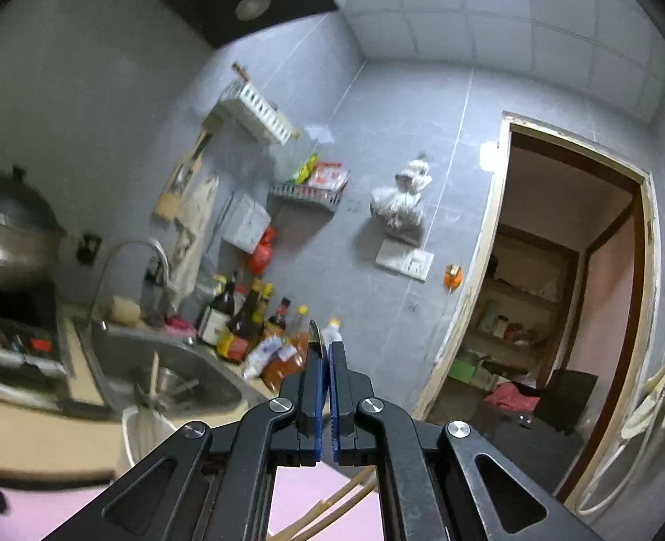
Query: The point at (268,89) from the point at (387,76), distance in inches?
Result: 25.8
Query: Please estimate how far the point at (162,183) lies from the point at (464,235). Give it in inches.
Result: 35.4
Query: Is the point at (140,249) at less than 15 inches from the camera?
Result: No.
Query: Q: distance between the point at (140,249) and the point at (199,308) in inches?
Result: 11.9
Query: How far is the point at (387,76) from where the picture was taken in inches?
Result: 43.8
Query: Could you estimate how far the point at (162,183) is from the camera in inches?
Result: 25.3
